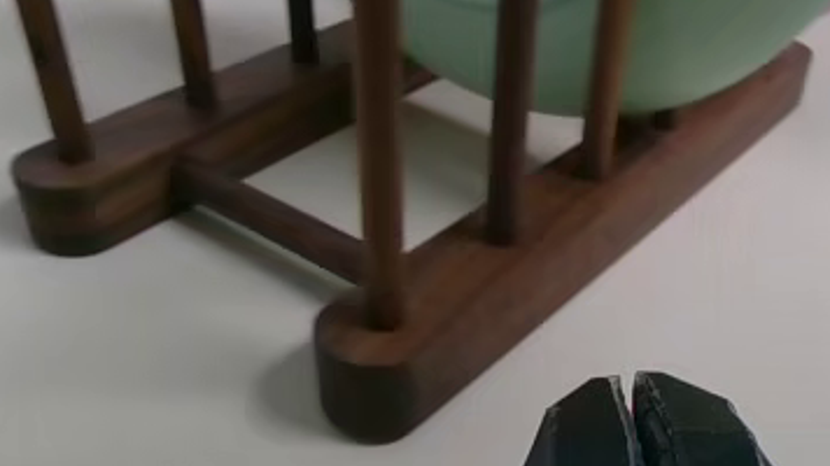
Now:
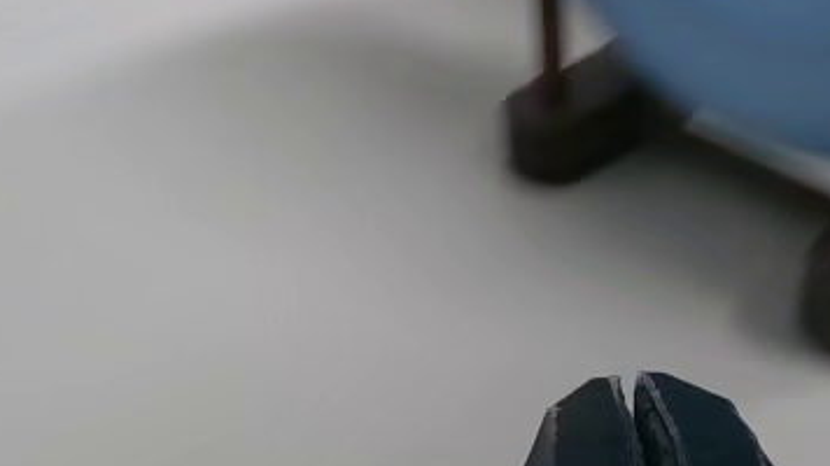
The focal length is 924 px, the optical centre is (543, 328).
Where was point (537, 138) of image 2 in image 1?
[54, 205]
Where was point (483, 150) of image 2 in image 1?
[9, 216]
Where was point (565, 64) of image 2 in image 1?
[85, 122]
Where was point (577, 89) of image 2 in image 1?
[106, 149]
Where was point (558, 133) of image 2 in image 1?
[79, 199]
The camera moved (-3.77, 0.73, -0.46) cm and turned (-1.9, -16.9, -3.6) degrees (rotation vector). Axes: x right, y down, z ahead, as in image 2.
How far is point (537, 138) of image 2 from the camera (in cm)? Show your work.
Same point in image 1: (54, 205)
Lens distortion: small
Without the rotation = (54, 205) rotated by (1.9, 16.9, 3.6) degrees = (370, 168)
Shift in x = 370 - 537 = -167 px
Pixels from centre = 370 - 543 = -173 px
Depth = (focal length × move right - pixels from centre × move ahead) / shift = (924 × (-3.77) - (-173) × (-0.46)) / (-167) = (-3483.48 - 79.58) / (-167) = -3563.06 / (-167) = 21.3 cm
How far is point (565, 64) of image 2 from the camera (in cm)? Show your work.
Same point in image 1: (85, 122)
Lens distortion: small
Without the rotation = (85, 122) rotated by (1.9, 16.9, 3.6) degrees = (400, 92)
Shift in x = 400 - 565 = -165 px
Pixels from centre = 400 - 543 = -143 px
Depth = (focal length × move right - pixels from centre × move ahead) / shift = (924 × (-3.77) - (-143) × (-0.46)) / (-165) = (-3483.48 - 65.78) / (-165) = -3549.26 / (-165) = 21.5 cm
